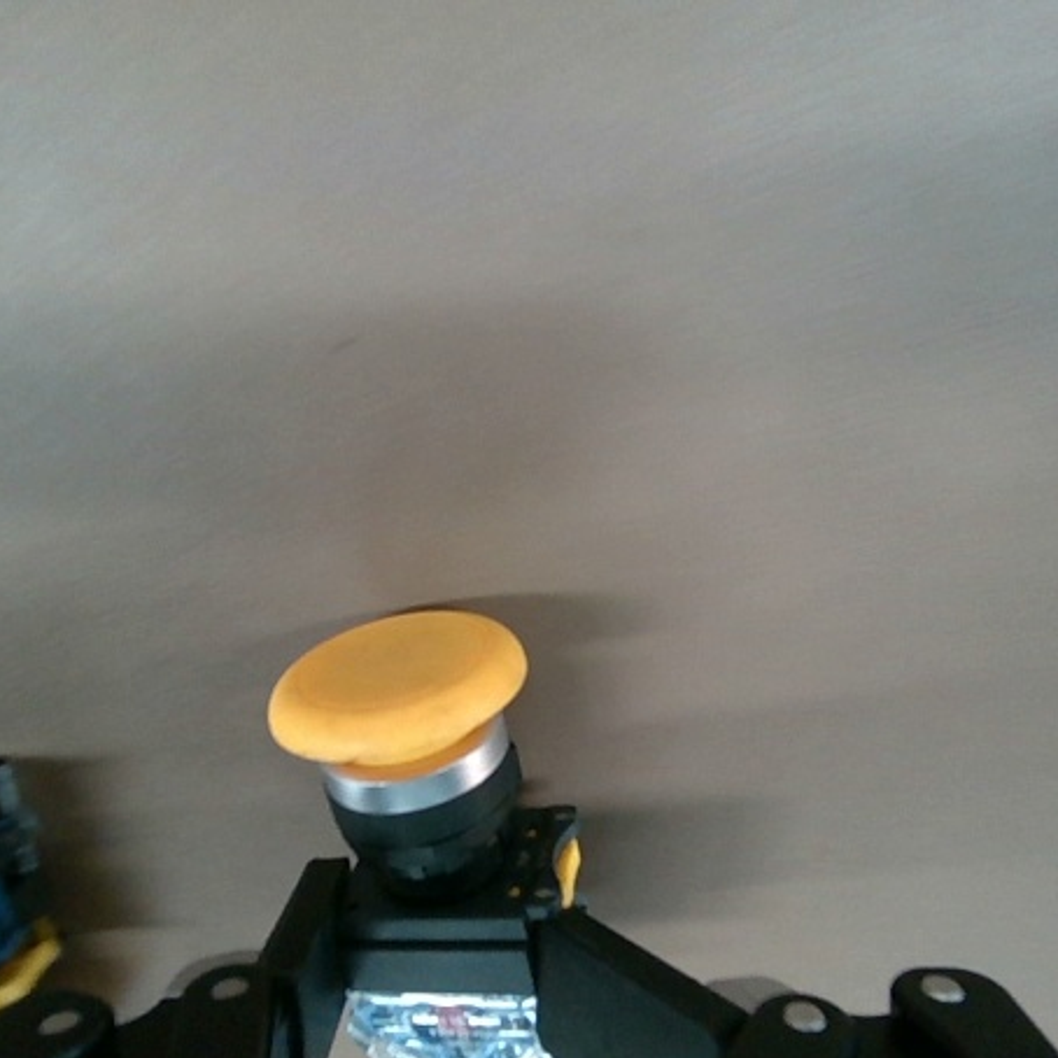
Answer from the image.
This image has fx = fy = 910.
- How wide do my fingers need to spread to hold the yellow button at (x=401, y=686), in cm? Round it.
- It's about 4 cm across.
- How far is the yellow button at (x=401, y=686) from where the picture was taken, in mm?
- Roughly 129 mm.
